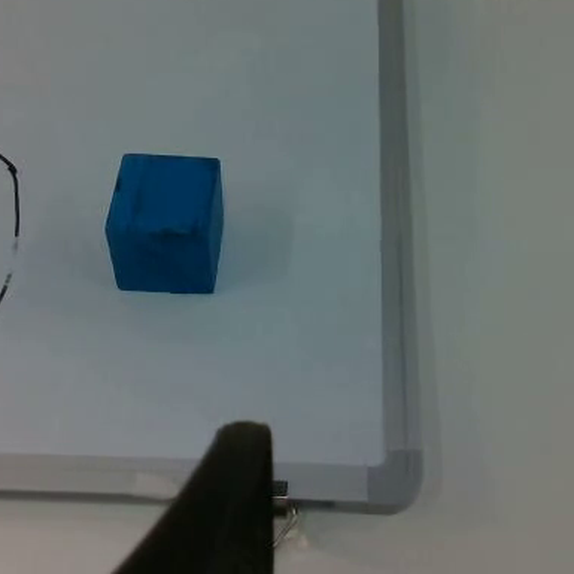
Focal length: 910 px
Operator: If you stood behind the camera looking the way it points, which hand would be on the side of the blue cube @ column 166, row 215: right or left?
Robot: Left.
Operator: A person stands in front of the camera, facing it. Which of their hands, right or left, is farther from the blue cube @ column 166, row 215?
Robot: Left.
